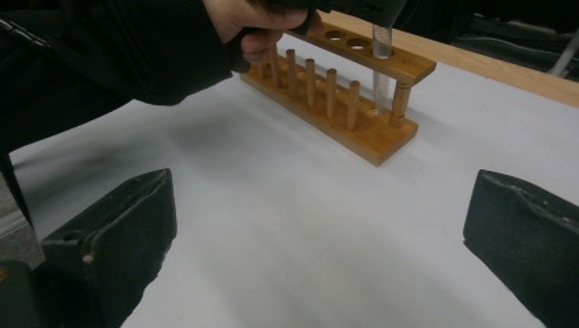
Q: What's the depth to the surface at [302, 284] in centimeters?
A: approx. 22 centimetres
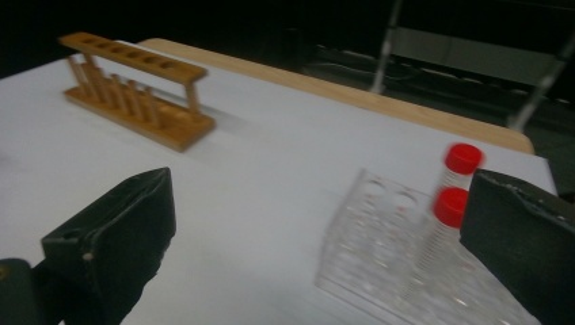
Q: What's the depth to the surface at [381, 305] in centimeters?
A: approx. 23 centimetres
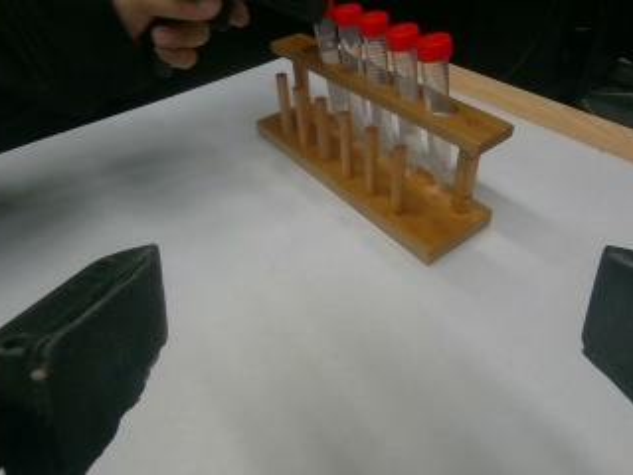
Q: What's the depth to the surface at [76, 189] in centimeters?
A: approx. 40 centimetres
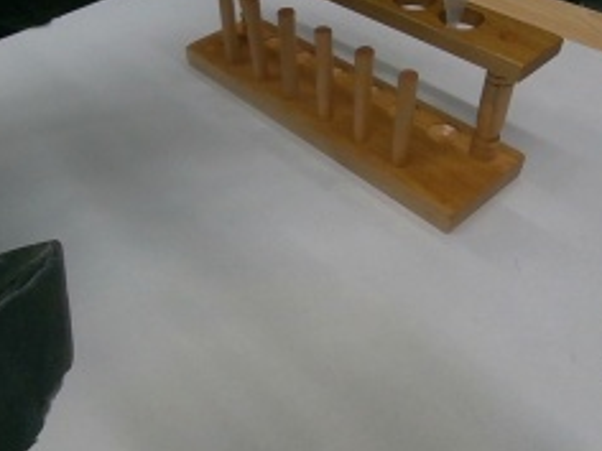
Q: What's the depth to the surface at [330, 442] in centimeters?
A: approx. 22 centimetres
